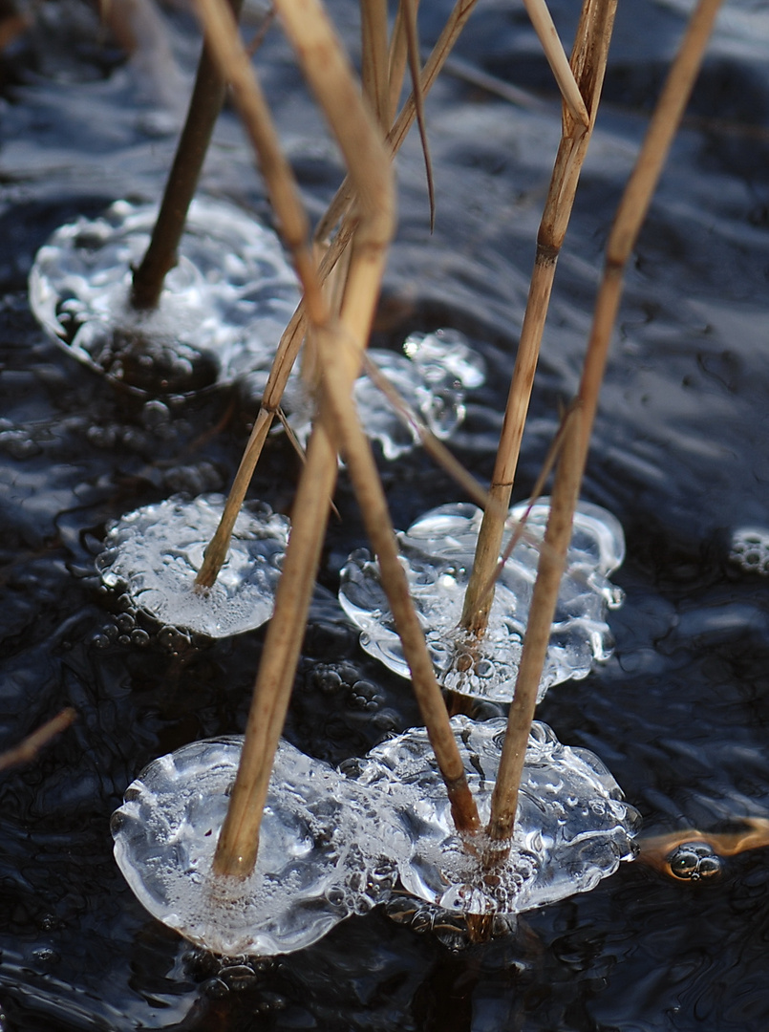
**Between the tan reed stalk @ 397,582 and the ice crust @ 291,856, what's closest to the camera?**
The tan reed stalk is nearer.

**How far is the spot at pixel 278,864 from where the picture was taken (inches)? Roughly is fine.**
Roughly 12 inches from the viewpoint.

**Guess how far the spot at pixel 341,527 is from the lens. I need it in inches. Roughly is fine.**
Around 16 inches.

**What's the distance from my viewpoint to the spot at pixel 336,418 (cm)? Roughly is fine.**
It's about 24 centimeters away.

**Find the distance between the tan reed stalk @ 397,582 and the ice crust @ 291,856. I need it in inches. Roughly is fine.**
Looks like 3 inches.

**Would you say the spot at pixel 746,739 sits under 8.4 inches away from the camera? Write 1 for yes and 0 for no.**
0

